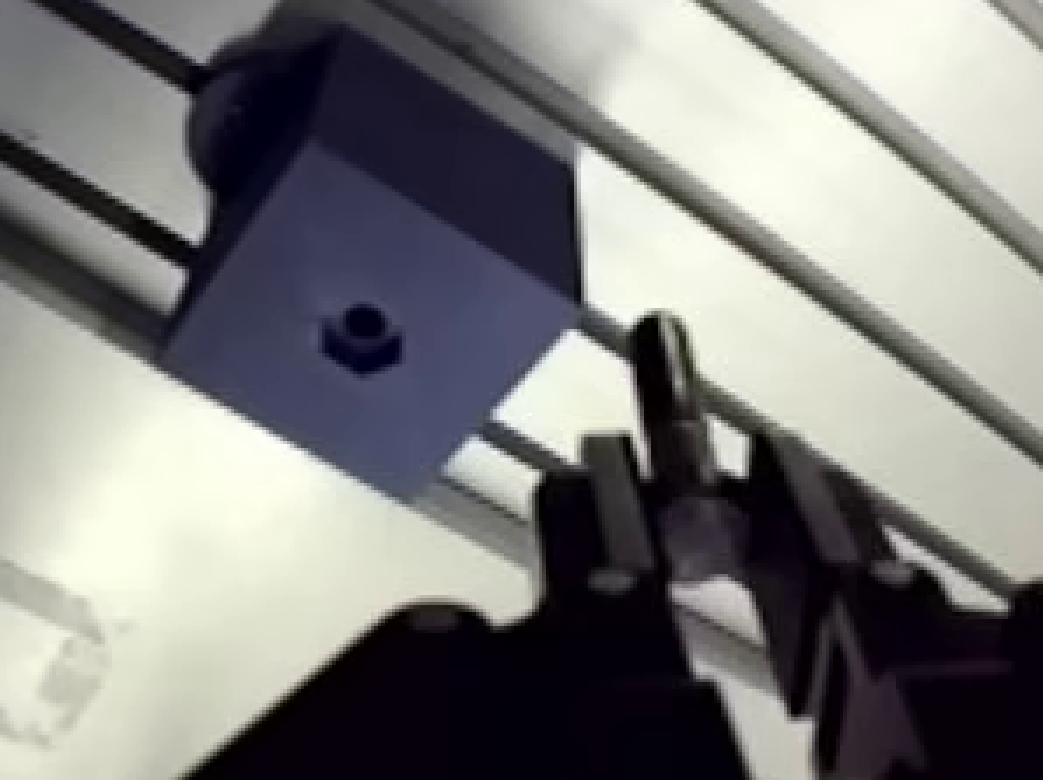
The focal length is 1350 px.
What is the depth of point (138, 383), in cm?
39.6
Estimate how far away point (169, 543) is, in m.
0.43
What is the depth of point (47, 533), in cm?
43.4
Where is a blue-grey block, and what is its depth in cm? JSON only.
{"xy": [386, 285], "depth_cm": 30.3}
